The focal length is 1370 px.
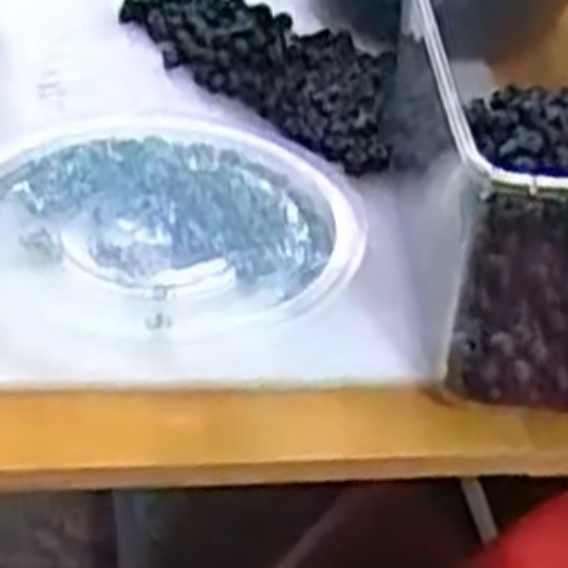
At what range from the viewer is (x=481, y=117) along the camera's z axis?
801 mm

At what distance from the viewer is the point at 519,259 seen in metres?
0.70

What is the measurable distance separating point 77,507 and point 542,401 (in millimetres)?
551

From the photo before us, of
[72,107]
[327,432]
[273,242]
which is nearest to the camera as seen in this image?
[327,432]

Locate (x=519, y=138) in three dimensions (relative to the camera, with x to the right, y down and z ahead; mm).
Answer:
(128, -78, 768)

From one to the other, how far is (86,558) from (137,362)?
1.693 ft

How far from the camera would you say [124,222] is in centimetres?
77.5

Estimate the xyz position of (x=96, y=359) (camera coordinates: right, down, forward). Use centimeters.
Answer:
(-9.7, 3.9, 70.8)

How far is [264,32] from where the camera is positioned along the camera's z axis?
38.05 inches

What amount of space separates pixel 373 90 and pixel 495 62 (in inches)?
5.72

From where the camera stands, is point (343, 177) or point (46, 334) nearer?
point (46, 334)

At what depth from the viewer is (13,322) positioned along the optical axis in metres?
0.72

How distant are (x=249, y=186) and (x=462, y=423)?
0.701 feet

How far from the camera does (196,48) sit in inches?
36.96

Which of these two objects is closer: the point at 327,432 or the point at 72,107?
the point at 327,432

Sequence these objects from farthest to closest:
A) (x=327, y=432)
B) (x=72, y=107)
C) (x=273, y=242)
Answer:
(x=72, y=107), (x=273, y=242), (x=327, y=432)

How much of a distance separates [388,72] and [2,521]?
50.9 cm

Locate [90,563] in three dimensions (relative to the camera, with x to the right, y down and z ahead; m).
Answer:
(-0.169, 0.244, 1.179)

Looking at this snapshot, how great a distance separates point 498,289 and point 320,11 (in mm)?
387

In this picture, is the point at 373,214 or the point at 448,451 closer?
the point at 448,451

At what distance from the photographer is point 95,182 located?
80.4 cm

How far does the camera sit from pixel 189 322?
70.4 cm

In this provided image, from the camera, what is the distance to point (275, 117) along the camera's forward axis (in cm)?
88.3
